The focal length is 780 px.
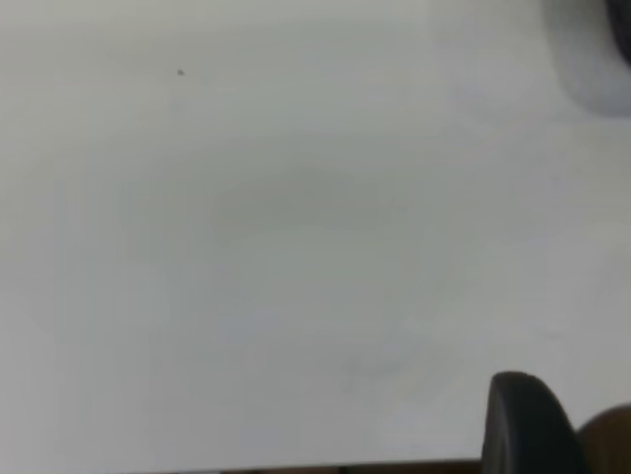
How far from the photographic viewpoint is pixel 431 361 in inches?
16.28

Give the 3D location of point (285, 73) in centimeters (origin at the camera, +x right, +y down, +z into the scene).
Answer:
(-1.8, -9.8, 47.6)

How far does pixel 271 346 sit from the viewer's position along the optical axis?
41.8 cm

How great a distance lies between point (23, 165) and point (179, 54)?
0.113 metres

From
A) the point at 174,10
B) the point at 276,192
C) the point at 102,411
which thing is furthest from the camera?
the point at 174,10

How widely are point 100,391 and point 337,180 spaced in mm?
173

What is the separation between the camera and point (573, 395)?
406 mm

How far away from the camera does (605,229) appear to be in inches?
17.25

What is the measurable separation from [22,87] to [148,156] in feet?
0.295

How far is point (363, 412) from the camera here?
40.5 centimetres

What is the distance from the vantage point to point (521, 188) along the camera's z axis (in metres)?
0.448

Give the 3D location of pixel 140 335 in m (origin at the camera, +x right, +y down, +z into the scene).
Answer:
(-0.094, 0.053, 0.421)

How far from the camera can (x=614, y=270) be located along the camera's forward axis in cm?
42.9

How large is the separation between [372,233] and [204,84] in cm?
13.7

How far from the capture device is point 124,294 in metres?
0.429

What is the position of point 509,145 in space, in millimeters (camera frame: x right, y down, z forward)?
(112, -53, 458)

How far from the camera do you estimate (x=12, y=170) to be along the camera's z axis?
1.496 feet

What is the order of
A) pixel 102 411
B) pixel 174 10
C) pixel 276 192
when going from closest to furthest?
pixel 102 411
pixel 276 192
pixel 174 10

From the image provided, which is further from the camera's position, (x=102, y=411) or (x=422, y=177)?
(x=422, y=177)

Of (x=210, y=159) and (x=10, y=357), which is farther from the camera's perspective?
(x=210, y=159)

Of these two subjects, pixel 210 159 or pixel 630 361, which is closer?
pixel 630 361

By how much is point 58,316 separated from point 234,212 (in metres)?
0.111

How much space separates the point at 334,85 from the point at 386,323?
149 mm
